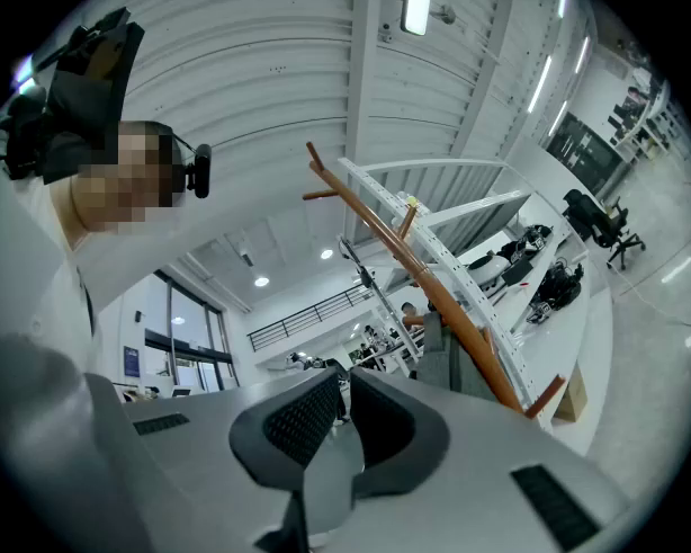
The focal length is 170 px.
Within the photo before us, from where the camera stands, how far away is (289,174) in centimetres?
149.4

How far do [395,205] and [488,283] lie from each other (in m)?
0.771

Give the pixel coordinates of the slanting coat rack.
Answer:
[432, 288]

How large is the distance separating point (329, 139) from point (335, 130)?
0.356 feet

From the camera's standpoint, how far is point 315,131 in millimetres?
1276

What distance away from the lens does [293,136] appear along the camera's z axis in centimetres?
123.2

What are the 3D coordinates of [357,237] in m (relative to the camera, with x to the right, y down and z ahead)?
(0.083, -0.276, 1.177)

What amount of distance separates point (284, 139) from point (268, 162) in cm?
25.4

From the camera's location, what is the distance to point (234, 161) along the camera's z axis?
1145mm

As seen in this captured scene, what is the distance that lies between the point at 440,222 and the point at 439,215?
0.129 feet

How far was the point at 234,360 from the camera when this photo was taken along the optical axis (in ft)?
13.785

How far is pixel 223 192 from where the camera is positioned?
4.183ft

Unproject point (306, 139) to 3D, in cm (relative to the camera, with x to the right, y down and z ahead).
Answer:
(-34.8, -126.1, 130.2)

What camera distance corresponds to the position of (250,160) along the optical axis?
1.211 m

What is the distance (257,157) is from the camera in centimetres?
121.9
